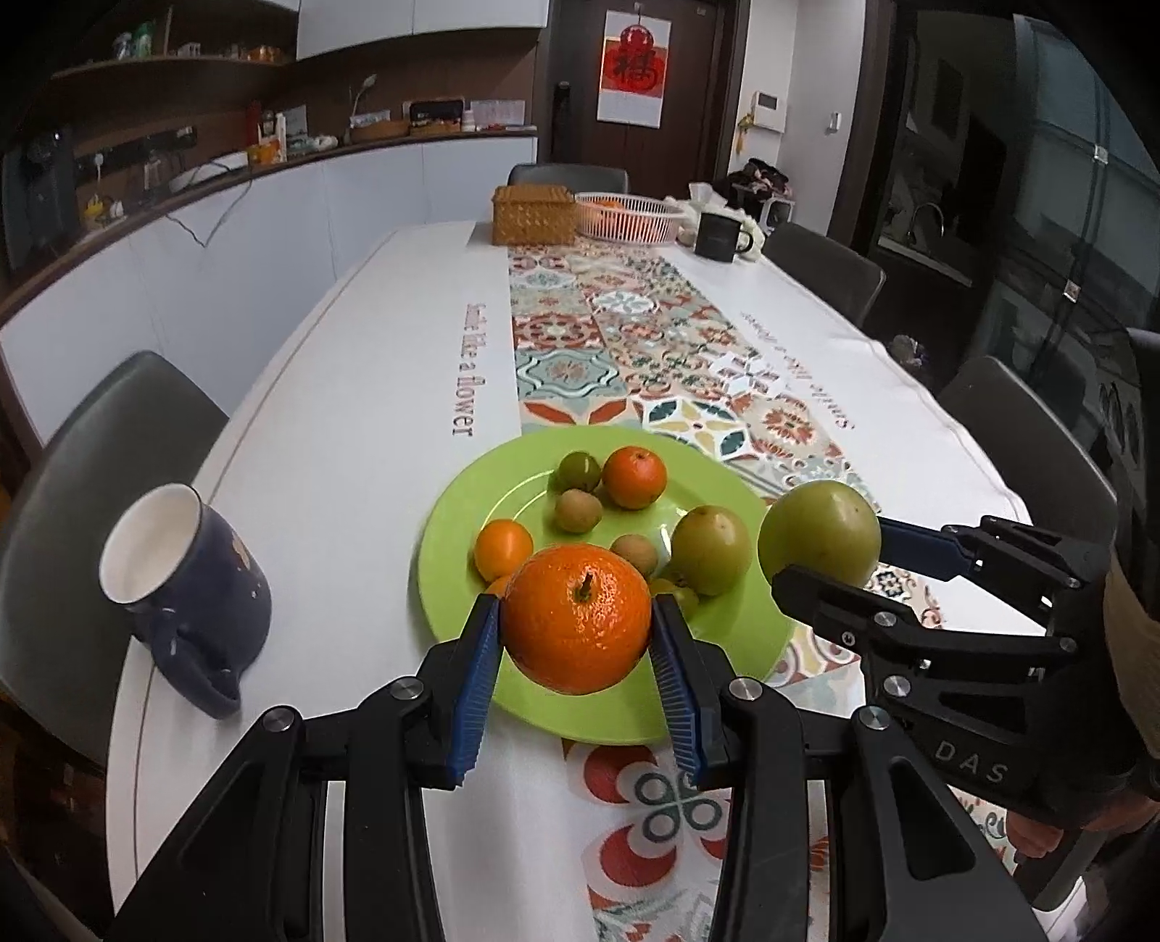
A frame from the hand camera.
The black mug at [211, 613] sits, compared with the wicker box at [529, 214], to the left in the photo.
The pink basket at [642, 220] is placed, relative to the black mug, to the right in this shot.
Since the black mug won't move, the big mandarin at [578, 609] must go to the left in the image to meet it.
